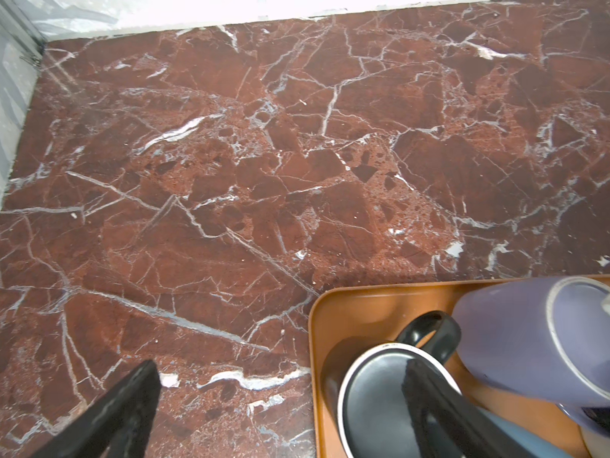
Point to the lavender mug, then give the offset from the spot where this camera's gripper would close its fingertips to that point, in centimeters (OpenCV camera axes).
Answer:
(534, 337), offset (16.7, 1.9, 10.0)

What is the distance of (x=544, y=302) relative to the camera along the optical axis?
19.3 cm

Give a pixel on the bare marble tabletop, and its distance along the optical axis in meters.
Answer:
(233, 178), 0.316 meters

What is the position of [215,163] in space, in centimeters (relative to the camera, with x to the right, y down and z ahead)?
(-11.6, -7.9, 32.2)

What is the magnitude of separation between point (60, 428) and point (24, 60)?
52.6cm

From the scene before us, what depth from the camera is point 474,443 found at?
0.07 metres

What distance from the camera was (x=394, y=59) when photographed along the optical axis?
0.39m

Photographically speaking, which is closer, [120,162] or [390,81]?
[120,162]

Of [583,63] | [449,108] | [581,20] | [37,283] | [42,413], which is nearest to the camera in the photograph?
[42,413]

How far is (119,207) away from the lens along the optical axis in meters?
0.30

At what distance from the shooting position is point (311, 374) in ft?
0.84

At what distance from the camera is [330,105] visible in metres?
0.36

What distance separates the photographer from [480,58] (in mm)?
398

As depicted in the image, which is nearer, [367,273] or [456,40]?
[367,273]

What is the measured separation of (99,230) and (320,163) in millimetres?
281

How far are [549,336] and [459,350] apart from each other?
0.280ft

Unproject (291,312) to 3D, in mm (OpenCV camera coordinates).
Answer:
(-15, 83, 273)

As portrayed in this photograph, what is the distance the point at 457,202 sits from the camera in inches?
12.77

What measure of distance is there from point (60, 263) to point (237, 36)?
1.257 ft
